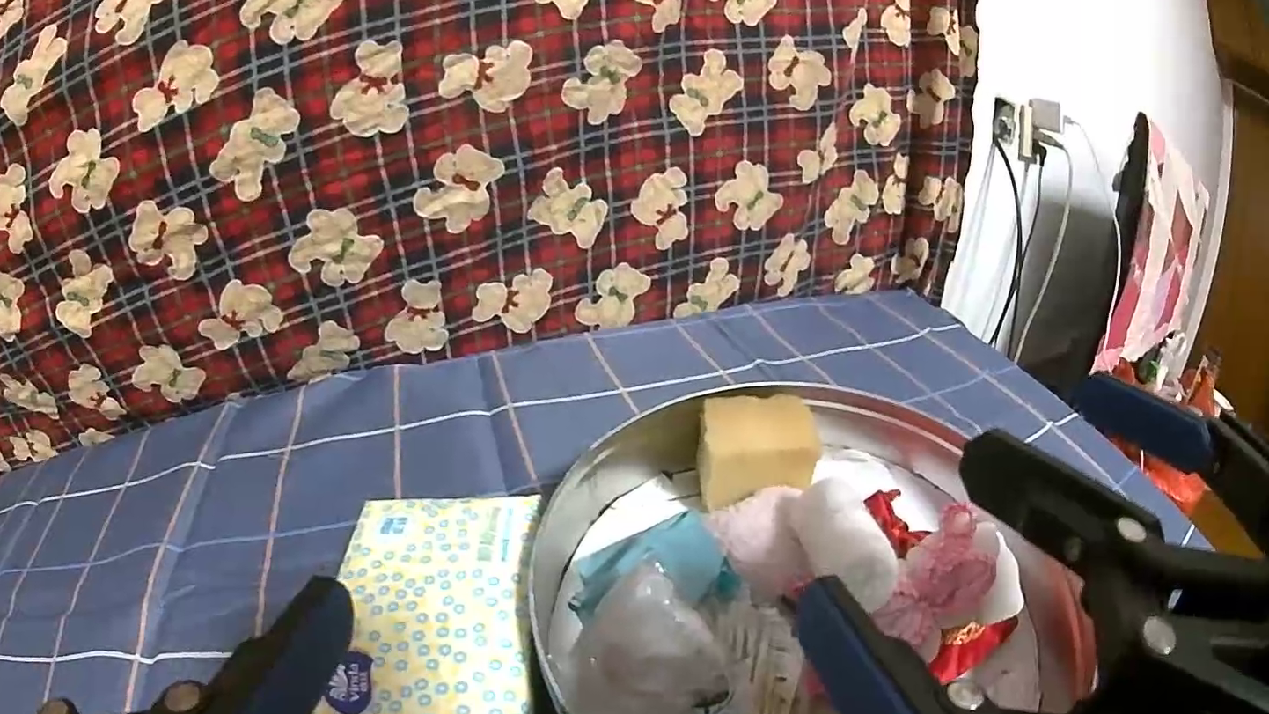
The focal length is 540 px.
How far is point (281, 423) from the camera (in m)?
0.403
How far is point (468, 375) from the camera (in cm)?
45.6
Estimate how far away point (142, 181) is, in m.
0.280
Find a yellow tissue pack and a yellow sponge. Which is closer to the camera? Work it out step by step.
Yellow tissue pack: at (429, 694), depth ~ 17.0 cm
Yellow sponge: at (756, 443), depth ~ 27.2 cm
Depths: 17.0 < 27.2
Closer to the camera: yellow tissue pack
